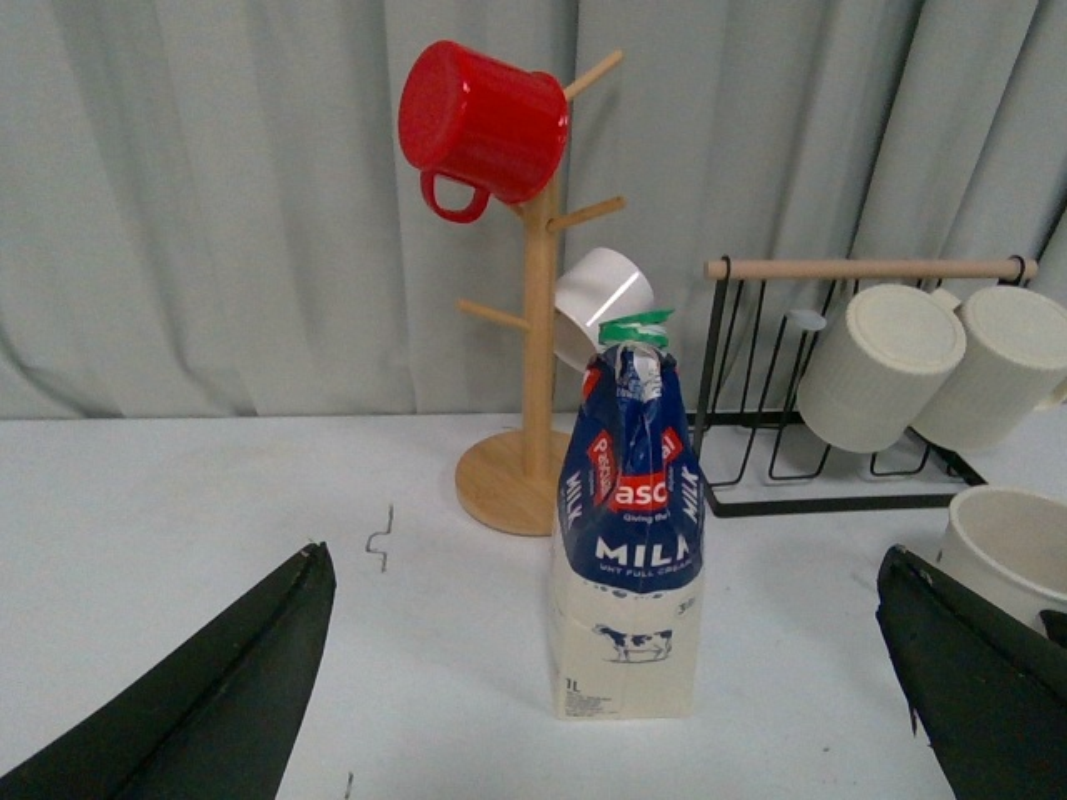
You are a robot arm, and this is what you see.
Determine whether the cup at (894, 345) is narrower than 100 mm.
yes
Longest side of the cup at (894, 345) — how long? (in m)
Maybe 0.117 m.
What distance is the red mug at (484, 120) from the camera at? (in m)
0.333 m, roughly.
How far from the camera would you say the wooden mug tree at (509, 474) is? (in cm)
51.9 cm or so.
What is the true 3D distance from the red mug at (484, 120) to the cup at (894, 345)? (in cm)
Roughly 28.1 cm.
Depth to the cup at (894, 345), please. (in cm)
Approximately 41.0 cm.
